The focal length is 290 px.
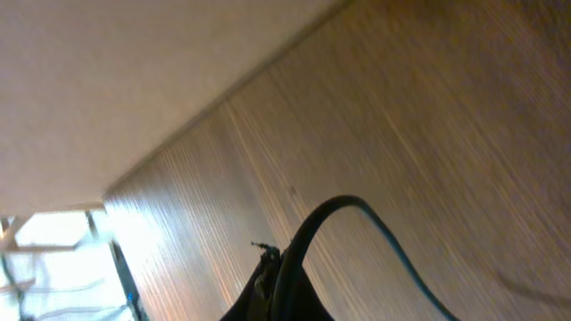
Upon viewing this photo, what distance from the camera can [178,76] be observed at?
20.1 centimetres

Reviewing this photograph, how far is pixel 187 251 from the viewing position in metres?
0.271

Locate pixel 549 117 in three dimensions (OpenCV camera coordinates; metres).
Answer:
(0.156, -0.026, 0.170)

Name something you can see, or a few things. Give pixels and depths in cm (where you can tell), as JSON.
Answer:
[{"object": "thicker dark cord", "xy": [343, 204]}, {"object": "table", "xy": [402, 116], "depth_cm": 20.2}]

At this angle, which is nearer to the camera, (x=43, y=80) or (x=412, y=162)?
(x=43, y=80)

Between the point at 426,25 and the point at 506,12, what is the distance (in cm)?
4.5

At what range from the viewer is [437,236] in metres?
0.192

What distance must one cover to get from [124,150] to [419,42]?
0.815ft

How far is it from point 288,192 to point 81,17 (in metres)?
0.167

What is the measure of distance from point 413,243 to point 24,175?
288mm

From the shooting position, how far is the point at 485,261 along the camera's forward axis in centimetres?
18.1

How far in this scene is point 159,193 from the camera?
0.286m

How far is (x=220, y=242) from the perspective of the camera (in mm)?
257

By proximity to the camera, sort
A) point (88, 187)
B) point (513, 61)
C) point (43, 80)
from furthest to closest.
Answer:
1. point (88, 187)
2. point (513, 61)
3. point (43, 80)

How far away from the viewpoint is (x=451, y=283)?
0.188 m

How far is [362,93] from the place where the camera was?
21.3 cm

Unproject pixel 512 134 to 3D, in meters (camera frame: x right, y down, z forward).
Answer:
(0.140, -0.017, 0.177)

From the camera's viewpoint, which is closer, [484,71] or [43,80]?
[43,80]
